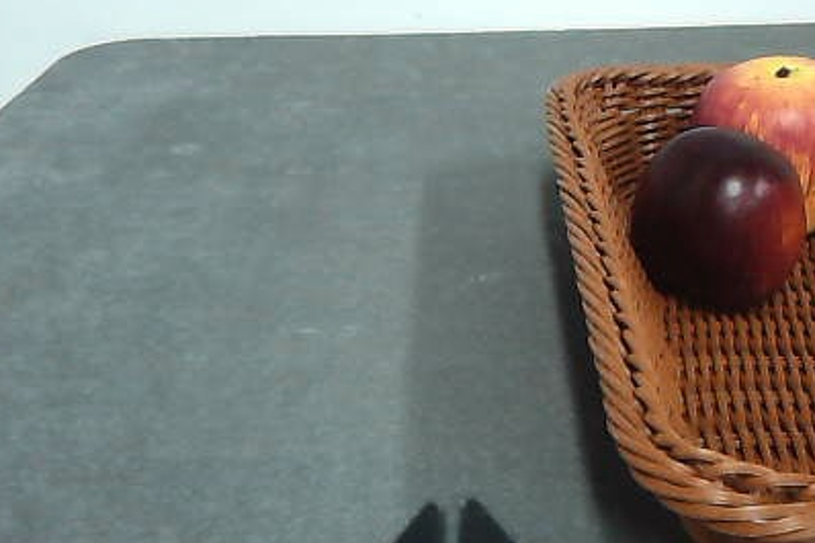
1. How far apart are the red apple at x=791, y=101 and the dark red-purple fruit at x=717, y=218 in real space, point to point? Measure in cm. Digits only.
7
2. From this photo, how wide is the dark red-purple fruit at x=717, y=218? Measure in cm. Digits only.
6
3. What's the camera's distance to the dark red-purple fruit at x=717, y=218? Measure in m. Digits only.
0.32
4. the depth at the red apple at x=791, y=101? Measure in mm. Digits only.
361
